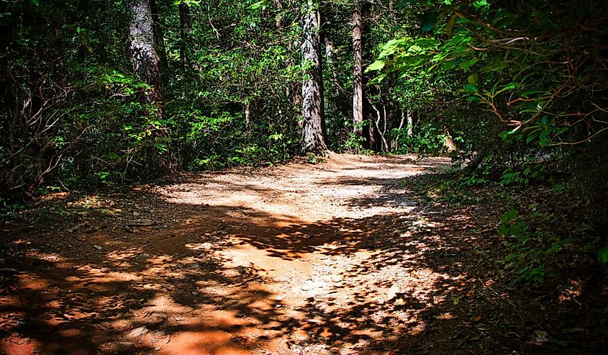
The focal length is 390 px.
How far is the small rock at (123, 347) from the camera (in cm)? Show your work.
Endpoints: (111, 347), (134, 347)
Physical span ≈ 17.4 cm
Span in pixels = 134 − 111 = 23 px
Distance = focal length × physical span ÷ span in pixels = 390 × 17.4 ÷ 23 = 295.0 cm
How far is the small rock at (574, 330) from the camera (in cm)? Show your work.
Endpoints: (562, 331), (586, 329)
Physical span ≈ 17.3 cm
Span in pixels = √((586 − 562)² + (331 − 329)²) = 24 px
Distance = focal length × physical span ÷ span in pixels = 390 × 17.3 ÷ 24 = 281.1 cm
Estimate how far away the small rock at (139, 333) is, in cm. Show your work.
Endpoints: (126, 336), (148, 328)
Physical span ≈ 18.6 cm
Span in pixels = √((148 − 126)² + (336 − 328)²) = 23 px
Distance = focal length × physical span ÷ span in pixels = 390 × 18.6 ÷ 23 = 315.4 cm
